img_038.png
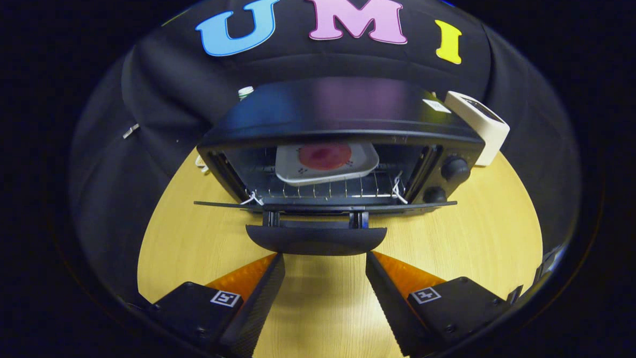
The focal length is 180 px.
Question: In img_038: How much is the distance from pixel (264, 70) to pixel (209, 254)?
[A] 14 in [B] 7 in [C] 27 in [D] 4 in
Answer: C

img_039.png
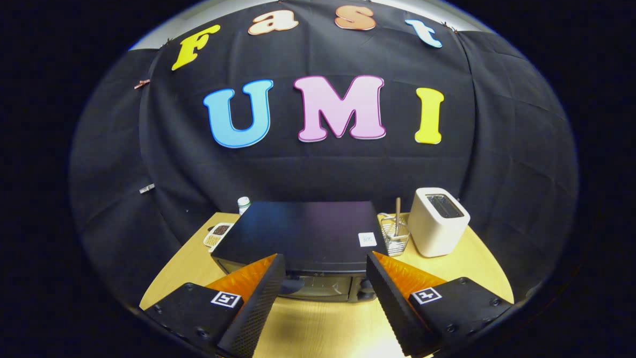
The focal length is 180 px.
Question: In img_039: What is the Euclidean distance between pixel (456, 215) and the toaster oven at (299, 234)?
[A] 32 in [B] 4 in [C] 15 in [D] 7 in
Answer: C

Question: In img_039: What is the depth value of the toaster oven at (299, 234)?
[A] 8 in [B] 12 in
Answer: B

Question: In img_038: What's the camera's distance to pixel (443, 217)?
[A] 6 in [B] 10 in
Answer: B

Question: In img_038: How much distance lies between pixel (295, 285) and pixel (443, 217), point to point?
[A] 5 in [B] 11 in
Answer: B

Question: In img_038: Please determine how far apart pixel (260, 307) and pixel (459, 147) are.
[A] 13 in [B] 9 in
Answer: B

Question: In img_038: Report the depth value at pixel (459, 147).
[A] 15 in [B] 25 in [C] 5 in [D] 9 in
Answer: C

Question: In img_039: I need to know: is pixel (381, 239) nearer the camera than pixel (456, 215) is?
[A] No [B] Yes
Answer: B

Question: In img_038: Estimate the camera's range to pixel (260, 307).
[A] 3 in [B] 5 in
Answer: A

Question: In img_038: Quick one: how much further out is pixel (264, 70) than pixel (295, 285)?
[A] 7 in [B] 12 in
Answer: B

